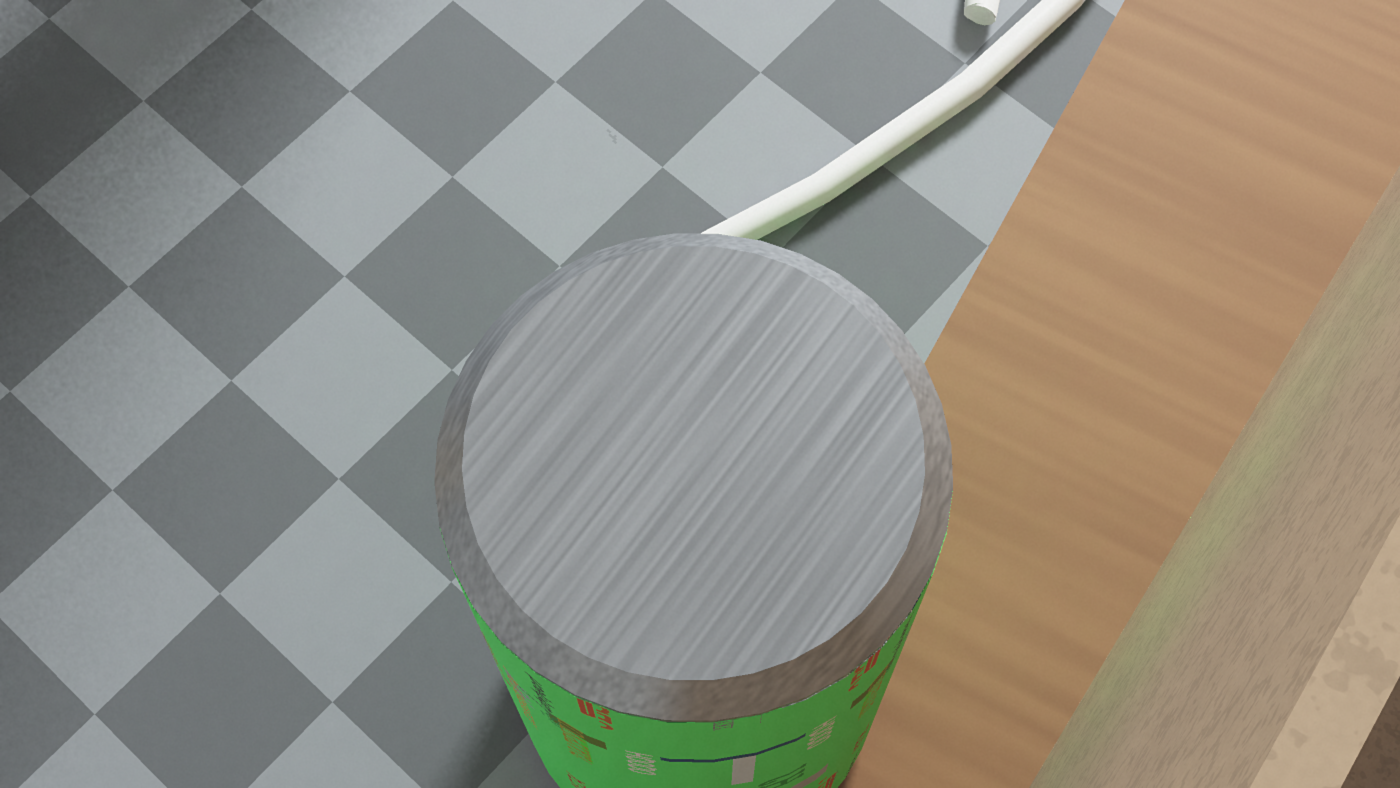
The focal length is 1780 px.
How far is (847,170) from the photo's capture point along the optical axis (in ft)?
1.21

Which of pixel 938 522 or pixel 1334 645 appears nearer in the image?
pixel 1334 645

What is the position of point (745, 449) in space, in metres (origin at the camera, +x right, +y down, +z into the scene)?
(0.006, 0.007, 0.223)

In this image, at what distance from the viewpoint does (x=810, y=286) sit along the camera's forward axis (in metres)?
0.23

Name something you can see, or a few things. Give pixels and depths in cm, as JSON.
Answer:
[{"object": "can", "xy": [694, 512], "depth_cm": 22.0}]

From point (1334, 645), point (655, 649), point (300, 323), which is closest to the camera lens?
point (1334, 645)

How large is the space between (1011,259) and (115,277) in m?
0.19

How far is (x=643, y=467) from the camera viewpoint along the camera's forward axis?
0.22 m

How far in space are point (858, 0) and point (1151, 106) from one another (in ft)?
0.22

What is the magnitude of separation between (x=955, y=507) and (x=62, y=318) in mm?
185

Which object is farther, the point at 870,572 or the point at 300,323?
the point at 300,323

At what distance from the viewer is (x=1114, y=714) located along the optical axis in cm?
24.1

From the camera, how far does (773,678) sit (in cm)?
21.3

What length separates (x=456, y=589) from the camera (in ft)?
1.12

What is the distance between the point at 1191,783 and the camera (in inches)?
5.29

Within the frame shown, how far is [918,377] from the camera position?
0.23 metres

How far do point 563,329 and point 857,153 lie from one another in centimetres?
15.6

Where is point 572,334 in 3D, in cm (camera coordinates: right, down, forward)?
(-1.6, -0.8, 22.9)
